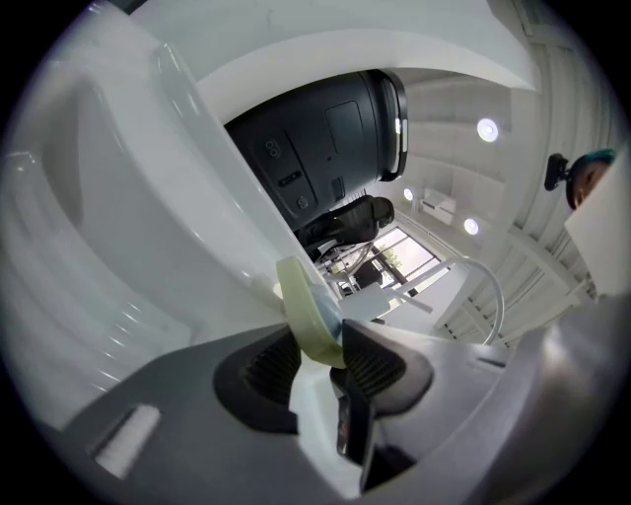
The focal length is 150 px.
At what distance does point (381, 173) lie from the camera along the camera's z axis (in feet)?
2.01

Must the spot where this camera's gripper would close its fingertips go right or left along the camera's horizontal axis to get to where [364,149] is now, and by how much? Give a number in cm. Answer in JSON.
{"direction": "right", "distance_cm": 16.5}

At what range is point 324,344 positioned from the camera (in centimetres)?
8.3

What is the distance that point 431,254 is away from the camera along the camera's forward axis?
16.007 ft

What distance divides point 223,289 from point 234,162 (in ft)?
0.39

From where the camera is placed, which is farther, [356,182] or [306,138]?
[356,182]

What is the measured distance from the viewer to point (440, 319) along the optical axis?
3204mm

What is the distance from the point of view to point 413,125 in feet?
11.69

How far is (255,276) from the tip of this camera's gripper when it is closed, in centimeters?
7.0

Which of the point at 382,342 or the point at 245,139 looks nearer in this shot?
the point at 382,342

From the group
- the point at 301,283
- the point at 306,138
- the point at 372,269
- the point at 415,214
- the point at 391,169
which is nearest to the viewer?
the point at 301,283

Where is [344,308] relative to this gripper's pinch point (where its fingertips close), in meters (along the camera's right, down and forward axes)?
(0.034, 0.038, 0.116)

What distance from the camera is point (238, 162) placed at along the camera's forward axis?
12.2 cm

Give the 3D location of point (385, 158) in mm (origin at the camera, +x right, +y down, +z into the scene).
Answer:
(287, -400, 547)

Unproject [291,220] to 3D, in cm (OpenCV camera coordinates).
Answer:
(-11.1, -12.8, 60.2)

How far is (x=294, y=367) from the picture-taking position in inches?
3.34

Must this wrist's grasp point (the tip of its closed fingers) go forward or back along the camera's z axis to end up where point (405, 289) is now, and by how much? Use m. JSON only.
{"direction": "forward", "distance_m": 0.131}

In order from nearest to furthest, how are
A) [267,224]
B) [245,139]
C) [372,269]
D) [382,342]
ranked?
[382,342]
[267,224]
[245,139]
[372,269]

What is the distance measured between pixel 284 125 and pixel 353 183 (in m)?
0.35

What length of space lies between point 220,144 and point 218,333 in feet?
0.56

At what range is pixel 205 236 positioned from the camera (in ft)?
0.28

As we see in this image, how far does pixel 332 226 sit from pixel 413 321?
467.1 cm

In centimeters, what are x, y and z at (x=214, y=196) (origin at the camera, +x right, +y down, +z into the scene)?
(-8.5, -4.5, 10.4)

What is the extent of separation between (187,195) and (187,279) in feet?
0.18

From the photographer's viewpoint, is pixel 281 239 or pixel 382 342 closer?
pixel 382 342

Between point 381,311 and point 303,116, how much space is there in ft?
1.72

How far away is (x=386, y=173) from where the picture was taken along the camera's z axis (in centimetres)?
62.2
